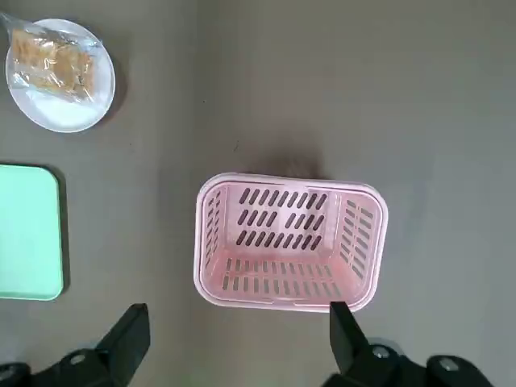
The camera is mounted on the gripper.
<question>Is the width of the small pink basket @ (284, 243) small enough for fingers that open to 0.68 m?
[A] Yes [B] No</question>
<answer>[A]</answer>
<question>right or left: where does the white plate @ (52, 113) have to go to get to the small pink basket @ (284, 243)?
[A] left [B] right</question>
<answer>[B]</answer>
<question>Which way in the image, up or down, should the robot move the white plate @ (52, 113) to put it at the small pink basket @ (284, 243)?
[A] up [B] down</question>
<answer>[B]</answer>
